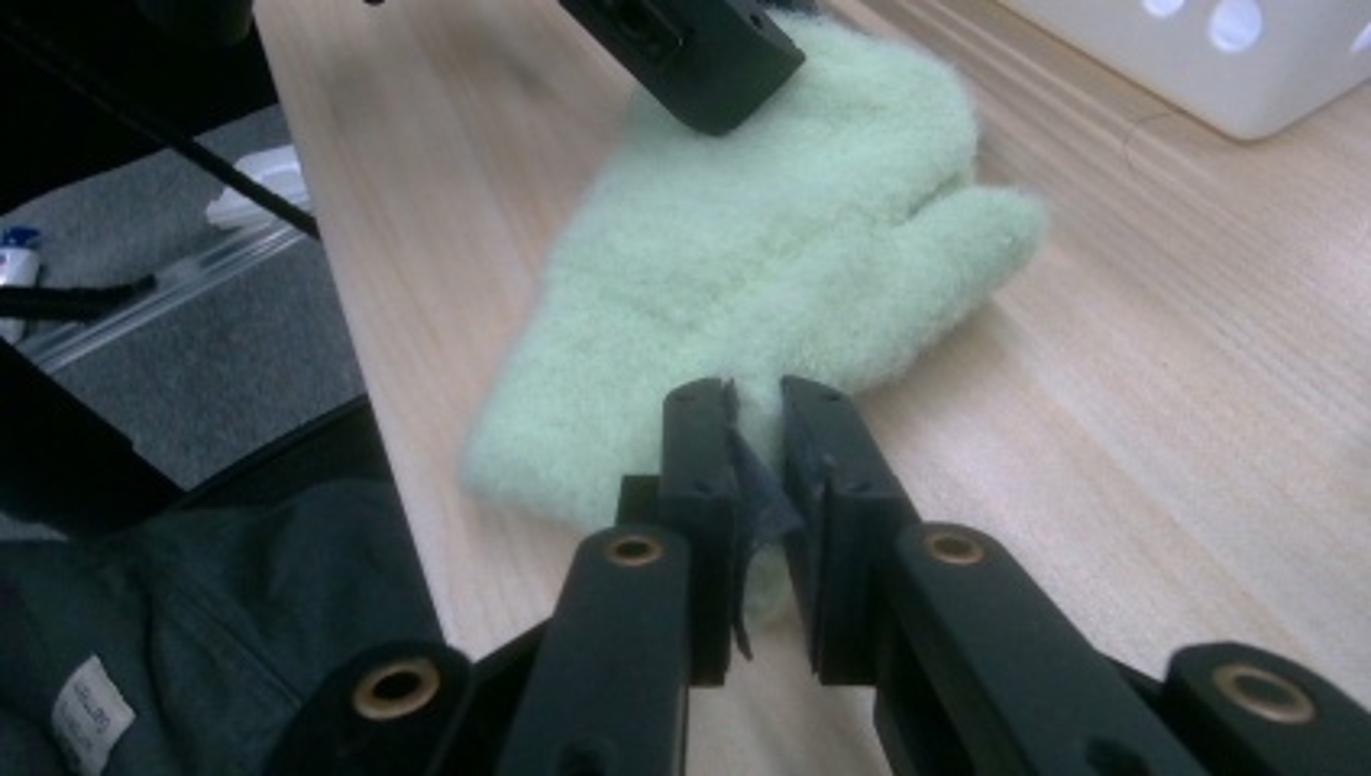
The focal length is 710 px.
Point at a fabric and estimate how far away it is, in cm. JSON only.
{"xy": [182, 622], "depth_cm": 23.1}
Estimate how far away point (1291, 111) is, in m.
0.131
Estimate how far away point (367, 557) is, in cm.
24.9
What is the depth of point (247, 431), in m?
0.971
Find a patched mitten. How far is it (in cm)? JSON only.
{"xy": [784, 250], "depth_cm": 10.6}
